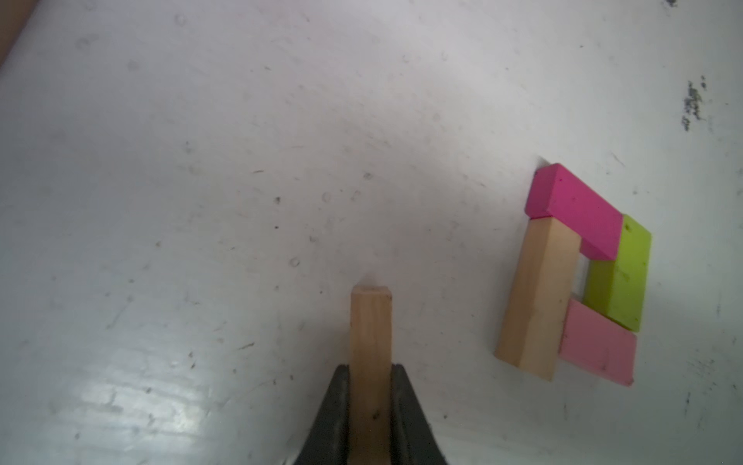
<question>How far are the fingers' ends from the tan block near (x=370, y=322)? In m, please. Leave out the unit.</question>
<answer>0.022</answer>
